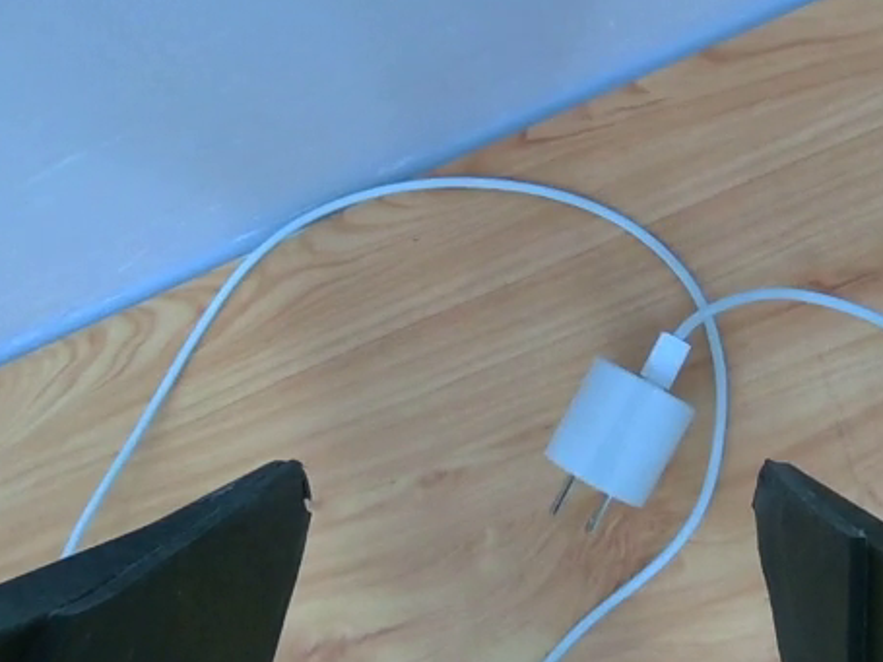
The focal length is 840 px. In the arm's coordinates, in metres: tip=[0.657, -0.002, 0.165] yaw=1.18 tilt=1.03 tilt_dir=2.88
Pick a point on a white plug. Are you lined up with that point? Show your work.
White plug: at (621, 426)
Going straight down, the gripper lands at: (613, 493)
Gap right in the image ≈ 0.003 m
Gap up in the image ≈ 0.019 m
Image right, in the arm's axes = (cos(yaw), sin(yaw)) = (cos(1.18), sin(1.18)) = (0.381, 0.925)
Image up, in the arm's axes = (-sin(yaw), cos(yaw)) = (-0.925, 0.381)
Move = gap right × image right + gap up × image up = 0.003 × (0.381, 0.925) + 0.019 × (-0.925, 0.381) = (-0.016, 0.010) m
Target = tip + move = (0.657, -0.002) + (-0.016, 0.010) = (0.641, 0.008) m
Length of the move = √((-0.016)² + 0.010²) = 0.019 m
Lined up (within 0.02 m)? 0.019 < 0.02, so yes
